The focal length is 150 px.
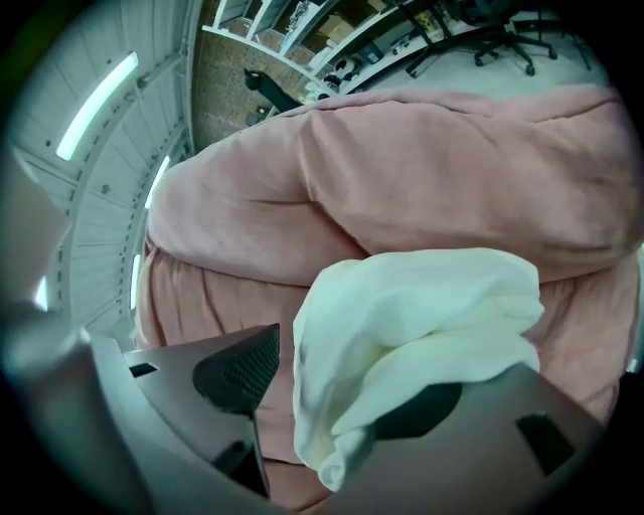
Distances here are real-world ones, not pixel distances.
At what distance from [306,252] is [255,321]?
13.0 cm

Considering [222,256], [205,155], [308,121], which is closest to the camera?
[308,121]

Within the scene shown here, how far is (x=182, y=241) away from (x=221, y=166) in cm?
12.6

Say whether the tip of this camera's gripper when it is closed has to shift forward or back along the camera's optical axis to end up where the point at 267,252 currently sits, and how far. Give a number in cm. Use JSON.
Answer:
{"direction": "forward", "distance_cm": 5.0}

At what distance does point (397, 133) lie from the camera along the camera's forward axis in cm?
7.7

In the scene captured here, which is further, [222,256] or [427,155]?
[222,256]

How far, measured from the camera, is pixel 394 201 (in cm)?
9.6

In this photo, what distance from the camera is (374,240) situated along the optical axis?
0.447ft

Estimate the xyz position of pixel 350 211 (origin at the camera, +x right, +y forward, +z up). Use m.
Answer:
(0.023, 0.119, 0.035)

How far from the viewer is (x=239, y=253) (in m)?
0.162

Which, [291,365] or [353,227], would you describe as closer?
[353,227]

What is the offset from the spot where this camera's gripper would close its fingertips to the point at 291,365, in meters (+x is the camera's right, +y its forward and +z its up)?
(-0.038, 0.081, -0.107)

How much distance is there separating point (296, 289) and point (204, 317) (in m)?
0.142

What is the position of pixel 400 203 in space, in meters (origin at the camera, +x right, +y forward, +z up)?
(0.054, 0.094, 0.035)

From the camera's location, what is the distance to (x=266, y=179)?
119mm

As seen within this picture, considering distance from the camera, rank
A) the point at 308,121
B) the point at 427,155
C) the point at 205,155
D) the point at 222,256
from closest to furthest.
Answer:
the point at 427,155
the point at 308,121
the point at 205,155
the point at 222,256

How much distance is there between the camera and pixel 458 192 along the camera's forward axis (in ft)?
0.232

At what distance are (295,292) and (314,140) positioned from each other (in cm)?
17.8

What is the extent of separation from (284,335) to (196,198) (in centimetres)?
20.5

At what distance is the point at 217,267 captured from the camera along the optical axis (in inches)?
7.39

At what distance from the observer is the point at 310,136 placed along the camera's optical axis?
0.100 m

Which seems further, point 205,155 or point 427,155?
point 205,155

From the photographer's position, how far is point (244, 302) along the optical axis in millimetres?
199

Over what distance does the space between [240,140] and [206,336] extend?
0.250 m

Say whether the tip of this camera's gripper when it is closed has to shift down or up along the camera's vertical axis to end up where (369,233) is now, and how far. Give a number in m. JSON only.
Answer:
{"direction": "up", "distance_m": 0.071}

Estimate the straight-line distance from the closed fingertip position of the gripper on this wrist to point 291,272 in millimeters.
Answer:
79

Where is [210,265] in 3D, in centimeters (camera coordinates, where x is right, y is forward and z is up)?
(-15.8, 18.7, -1.5)
